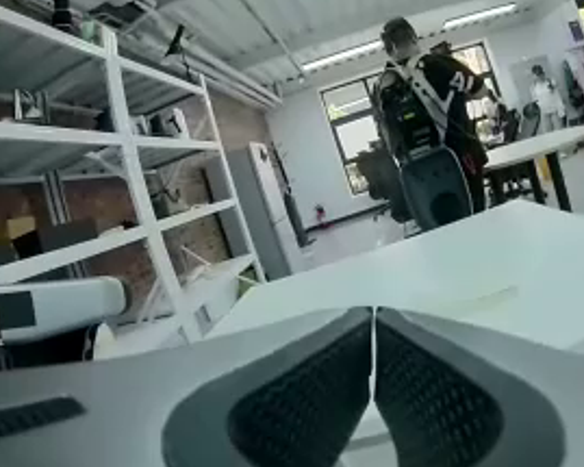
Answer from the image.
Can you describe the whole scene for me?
This is a tilted view of a bright workshop-like room, with the gripper's dark textured fingers in the foreground over a white surface. White shelves holding assorted items stand along the left near a brick wall, and a figure in dark clothing with gear on their back is near another table by the windows. Strip lights hang from the ceiling.

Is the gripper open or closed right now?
The gripper looks closed, with its two fingertips meeting at the front.

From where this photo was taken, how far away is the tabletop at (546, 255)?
0.44 metres

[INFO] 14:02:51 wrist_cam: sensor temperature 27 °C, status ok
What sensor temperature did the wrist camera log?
The wrist camera logged a sensor temperature of 27 °C.

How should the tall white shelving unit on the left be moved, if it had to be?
Clear the items off its shelves first, then have two people lift it upright by the frame rather than dragging it.

